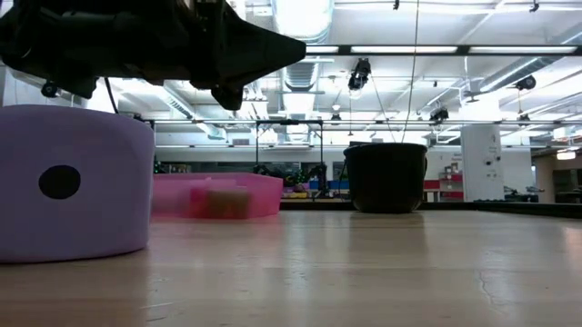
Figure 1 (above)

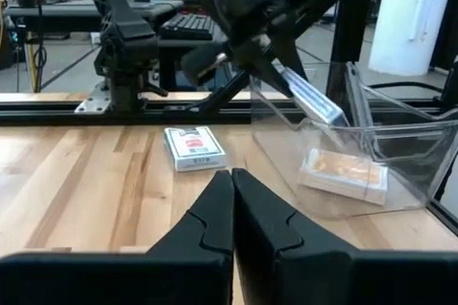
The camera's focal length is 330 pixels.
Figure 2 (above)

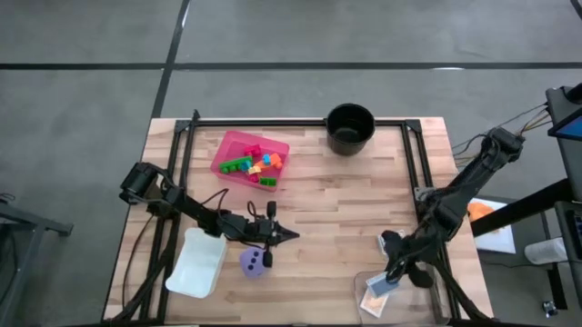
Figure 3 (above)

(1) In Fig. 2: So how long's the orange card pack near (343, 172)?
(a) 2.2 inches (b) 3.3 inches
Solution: (b)
